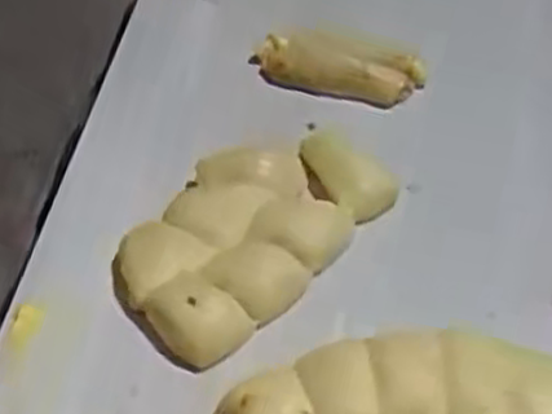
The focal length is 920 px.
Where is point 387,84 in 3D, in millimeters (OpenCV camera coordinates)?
(69, -73, 578)

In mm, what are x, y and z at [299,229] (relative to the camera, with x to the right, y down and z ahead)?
(12, 13, 477)

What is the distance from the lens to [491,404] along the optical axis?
396mm

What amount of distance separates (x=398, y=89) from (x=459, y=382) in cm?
22.2

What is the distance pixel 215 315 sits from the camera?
0.44m

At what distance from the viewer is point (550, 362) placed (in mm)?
412

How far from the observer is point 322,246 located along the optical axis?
0.47 meters

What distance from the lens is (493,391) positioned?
0.40 meters

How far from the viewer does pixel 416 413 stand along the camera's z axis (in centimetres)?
39.5

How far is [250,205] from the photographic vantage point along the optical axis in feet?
1.65

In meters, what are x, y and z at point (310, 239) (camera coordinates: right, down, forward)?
(0.018, 0.018, 0.472)

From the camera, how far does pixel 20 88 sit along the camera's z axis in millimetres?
1179

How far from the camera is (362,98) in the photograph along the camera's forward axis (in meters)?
0.58
